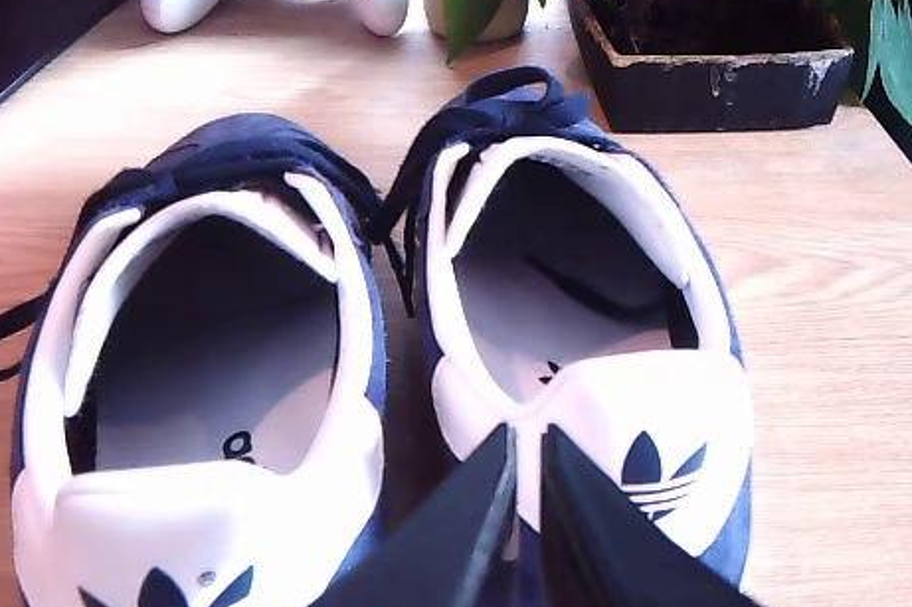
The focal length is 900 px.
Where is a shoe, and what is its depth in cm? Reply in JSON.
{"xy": [190, 325], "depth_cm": 23.6}
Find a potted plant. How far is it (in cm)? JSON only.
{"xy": [701, 34], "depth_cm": 50.9}
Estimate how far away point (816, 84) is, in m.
0.447
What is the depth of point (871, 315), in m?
0.343
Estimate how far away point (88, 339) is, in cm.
20.6
